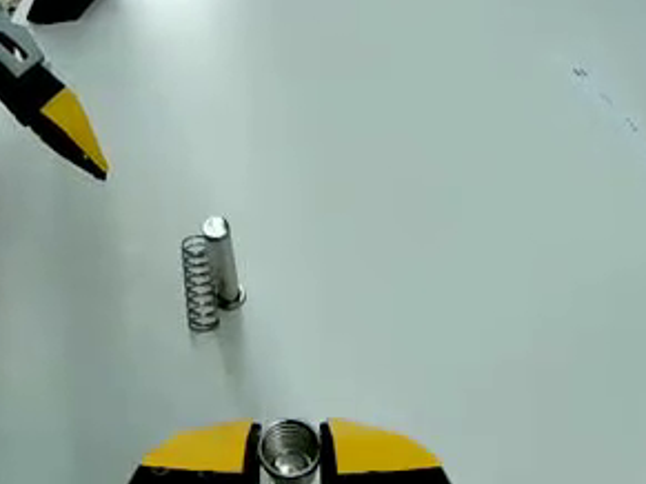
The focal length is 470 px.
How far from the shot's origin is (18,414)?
187 millimetres

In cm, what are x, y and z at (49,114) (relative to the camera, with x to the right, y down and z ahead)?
(-12.9, -5.9, 18.9)

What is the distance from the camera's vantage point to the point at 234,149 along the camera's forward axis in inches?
12.13

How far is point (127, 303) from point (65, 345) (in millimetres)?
41

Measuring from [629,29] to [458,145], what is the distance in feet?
1.516

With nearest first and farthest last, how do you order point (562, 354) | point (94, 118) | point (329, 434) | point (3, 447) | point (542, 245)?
point (329, 434) < point (3, 447) < point (562, 354) < point (542, 245) < point (94, 118)

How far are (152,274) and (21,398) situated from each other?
0.101m

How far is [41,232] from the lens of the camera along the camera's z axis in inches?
10.04

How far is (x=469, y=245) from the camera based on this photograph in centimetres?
27.1

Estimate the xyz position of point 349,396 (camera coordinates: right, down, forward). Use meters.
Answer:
(0.013, 0.072, 0.212)

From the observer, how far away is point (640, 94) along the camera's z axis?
407 mm

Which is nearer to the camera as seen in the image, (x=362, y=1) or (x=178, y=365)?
(x=178, y=365)

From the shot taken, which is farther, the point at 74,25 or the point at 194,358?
the point at 74,25

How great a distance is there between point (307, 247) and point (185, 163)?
104 millimetres

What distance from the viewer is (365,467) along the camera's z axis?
0.087 metres

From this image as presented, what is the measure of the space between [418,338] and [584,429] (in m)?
0.105

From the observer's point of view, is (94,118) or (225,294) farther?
(94,118)

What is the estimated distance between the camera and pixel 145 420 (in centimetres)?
19.6

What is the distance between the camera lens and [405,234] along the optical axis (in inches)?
10.74

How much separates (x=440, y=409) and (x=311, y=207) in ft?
0.456

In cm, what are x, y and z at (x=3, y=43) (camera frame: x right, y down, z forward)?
(-16.6, -10.1, 18.6)

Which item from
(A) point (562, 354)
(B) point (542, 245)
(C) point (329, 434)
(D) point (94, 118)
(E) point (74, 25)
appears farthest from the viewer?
(E) point (74, 25)

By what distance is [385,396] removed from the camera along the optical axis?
0.699 ft
